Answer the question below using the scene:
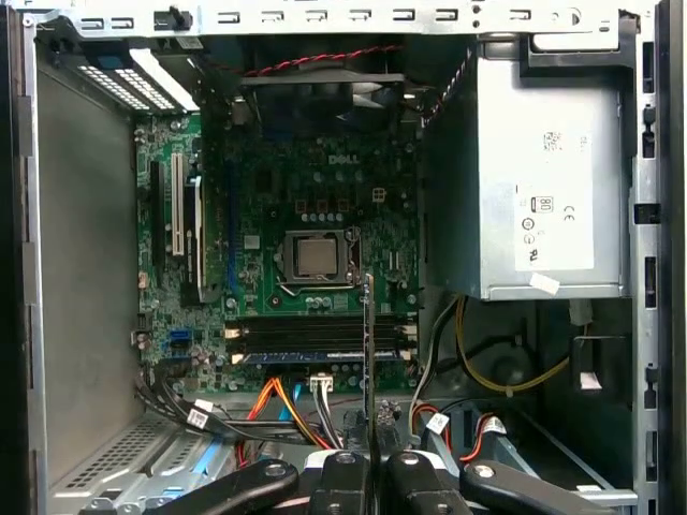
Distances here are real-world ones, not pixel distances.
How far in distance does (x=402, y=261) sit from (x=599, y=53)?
0.671 ft

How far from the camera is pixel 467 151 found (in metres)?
0.25

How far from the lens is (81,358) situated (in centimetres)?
29.2

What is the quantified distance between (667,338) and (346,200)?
0.784 feet

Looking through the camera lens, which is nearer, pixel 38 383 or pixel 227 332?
pixel 38 383

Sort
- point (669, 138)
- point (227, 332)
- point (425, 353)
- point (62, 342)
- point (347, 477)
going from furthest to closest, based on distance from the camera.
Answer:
point (425, 353), point (227, 332), point (62, 342), point (669, 138), point (347, 477)

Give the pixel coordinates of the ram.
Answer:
[367,343]

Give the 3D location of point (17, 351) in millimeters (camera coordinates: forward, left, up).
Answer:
(216, 167, -45)

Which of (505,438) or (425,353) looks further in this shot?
(425,353)

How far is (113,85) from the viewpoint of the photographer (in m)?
0.30

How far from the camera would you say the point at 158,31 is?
0.21 metres

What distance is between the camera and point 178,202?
0.36m

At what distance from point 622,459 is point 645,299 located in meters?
0.09

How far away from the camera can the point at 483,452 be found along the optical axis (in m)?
0.33

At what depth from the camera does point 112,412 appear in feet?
1.07

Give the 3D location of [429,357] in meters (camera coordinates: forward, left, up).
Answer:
(0.368, -0.076, -0.082)

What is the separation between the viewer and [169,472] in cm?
27.0

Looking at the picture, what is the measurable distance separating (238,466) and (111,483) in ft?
0.28
